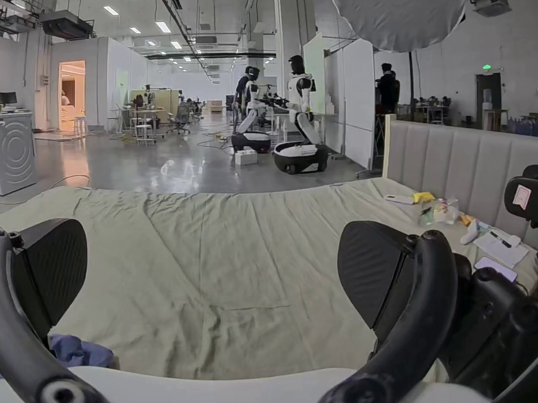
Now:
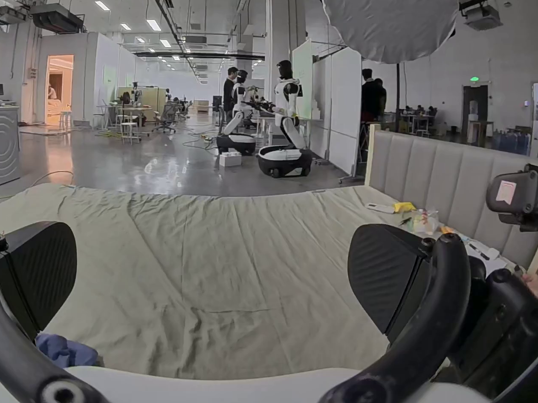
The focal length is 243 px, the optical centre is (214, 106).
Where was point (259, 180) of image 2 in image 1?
[276, 177]
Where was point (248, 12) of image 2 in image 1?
[257, 9]
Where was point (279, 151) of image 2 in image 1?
[294, 147]
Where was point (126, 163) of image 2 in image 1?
[142, 165]
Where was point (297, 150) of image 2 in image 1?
[313, 145]
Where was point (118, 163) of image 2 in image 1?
[134, 165]
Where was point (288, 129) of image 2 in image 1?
[303, 125]
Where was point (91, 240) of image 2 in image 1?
[106, 239]
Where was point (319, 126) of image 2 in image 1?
[334, 120]
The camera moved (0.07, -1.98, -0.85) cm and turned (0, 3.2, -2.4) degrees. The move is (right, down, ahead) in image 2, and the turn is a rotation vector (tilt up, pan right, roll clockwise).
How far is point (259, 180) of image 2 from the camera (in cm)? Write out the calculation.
Match in image 1: (276, 177)
Lens distortion: small
Without the rotation = (276, 177) rotated by (0, -3.2, 2.4) degrees = (259, 178)
Parallax in y = 178 − 180 = -2 px, too small to triangulate
Estimated depth ≈ 295.3 cm
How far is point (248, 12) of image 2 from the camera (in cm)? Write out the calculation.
Match in image 1: (257, 9)
Lens distortion: too large to triangulate
Estimated depth ≈ 781.3 cm
